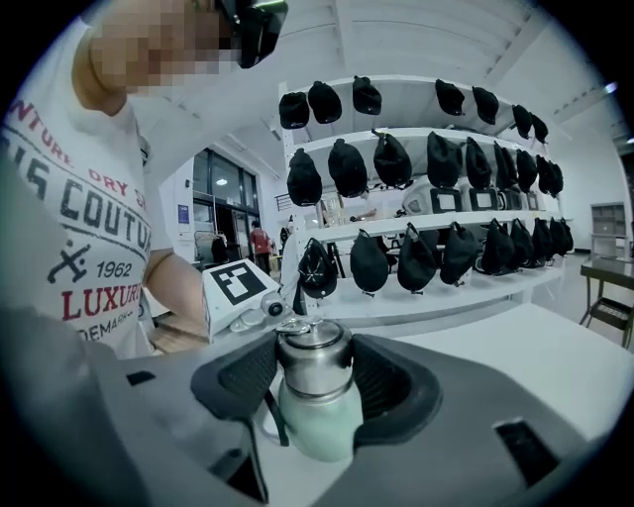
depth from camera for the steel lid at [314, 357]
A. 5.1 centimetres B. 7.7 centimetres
B

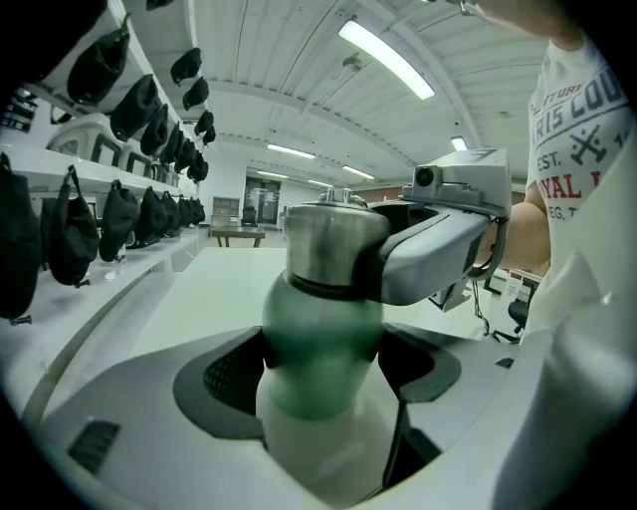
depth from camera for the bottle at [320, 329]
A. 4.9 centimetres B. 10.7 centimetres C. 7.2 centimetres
C

